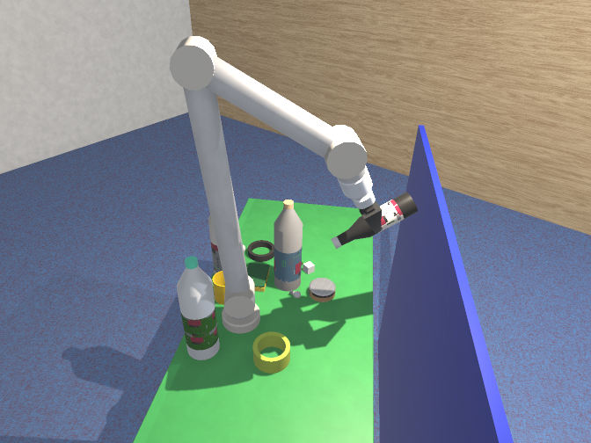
distance from the bottle at (288, 248) to the surface at (229, 221): 0.3 m
the surface at (113, 385) vs the sponge at (259, 275) nearer: The sponge at (259, 275)
farther item, the surface at (204, 305) vs the surface at (281, 261): The surface at (281, 261)
